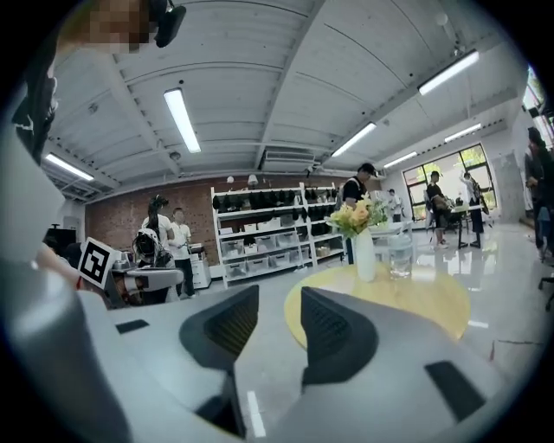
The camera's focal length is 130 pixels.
Of the spot at pixel 226,138 and the spot at pixel 197,175, the lower depth value goes to the spot at pixel 226,138.
Of the spot at pixel 174,130 and the spot at pixel 319,265, the lower depth value goes to the spot at pixel 174,130.
Of the spot at pixel 272,111 and the spot at pixel 227,227, the lower depth value goes to the spot at pixel 272,111.
